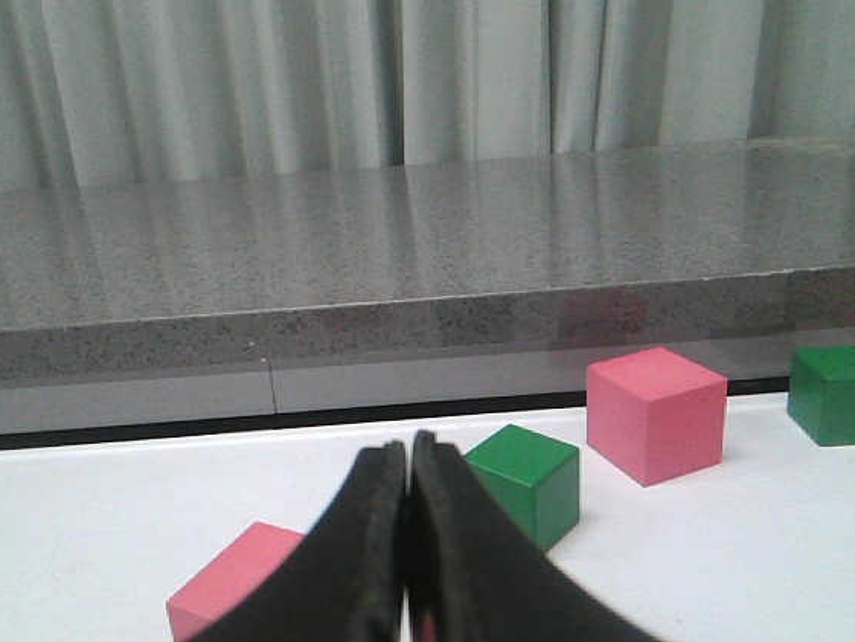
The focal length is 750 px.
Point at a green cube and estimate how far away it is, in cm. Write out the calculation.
Position in the image: (528, 479)
Endpoints: (497, 430), (578, 522)
Size in the image = √((578 − 497)² + (522 − 430)²) = 123 px
Actual size ≈ 6.7 cm
Distance = focal length × actual size / size in the image = 750 × 6.7 / 123 = 40.9 cm
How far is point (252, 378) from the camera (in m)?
0.555
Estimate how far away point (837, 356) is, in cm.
49.6
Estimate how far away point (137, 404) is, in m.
0.563
